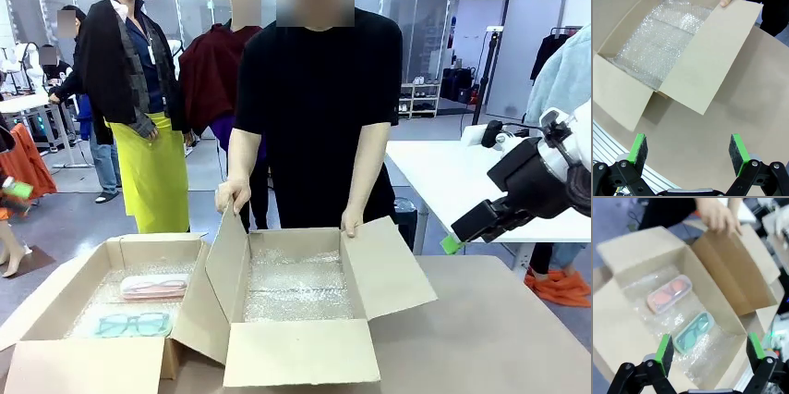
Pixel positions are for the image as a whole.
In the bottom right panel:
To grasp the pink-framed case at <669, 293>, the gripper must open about 2.5 in.
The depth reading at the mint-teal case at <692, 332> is 17.1 in.
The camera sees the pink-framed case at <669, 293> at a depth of 17.4 in.
